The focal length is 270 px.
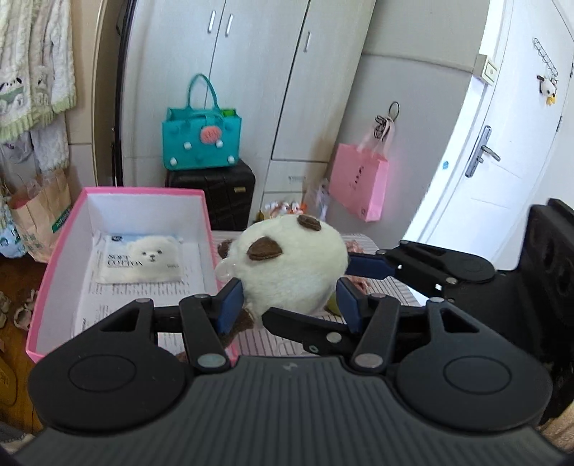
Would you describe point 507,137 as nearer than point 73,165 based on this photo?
Yes

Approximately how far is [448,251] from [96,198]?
1.504ft

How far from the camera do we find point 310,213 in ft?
4.775

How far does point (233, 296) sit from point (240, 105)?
1090 millimetres

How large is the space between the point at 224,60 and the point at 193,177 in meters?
0.492

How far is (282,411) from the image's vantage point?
0.041 meters

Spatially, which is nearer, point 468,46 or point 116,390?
point 116,390

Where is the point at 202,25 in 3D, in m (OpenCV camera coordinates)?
(-0.330, -0.751, 0.786)

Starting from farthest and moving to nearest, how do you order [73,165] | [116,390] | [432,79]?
[73,165] > [432,79] > [116,390]

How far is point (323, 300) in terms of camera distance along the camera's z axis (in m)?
0.157

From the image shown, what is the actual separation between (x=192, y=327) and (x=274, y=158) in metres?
1.257

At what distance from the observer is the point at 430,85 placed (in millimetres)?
796

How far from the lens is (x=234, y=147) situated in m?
0.986

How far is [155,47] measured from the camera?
761 mm

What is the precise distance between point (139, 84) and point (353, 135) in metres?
1.000

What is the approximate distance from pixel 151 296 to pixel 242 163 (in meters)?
0.843

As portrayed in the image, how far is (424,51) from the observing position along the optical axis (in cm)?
78.9

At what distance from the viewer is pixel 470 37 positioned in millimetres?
577

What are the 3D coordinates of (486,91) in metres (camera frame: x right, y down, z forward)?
(0.682, -0.446, 0.653)

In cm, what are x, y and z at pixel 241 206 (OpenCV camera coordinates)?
(-19.7, -6.2, 109.9)

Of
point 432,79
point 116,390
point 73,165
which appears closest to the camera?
point 116,390

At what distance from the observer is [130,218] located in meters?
0.383

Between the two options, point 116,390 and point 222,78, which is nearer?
point 116,390
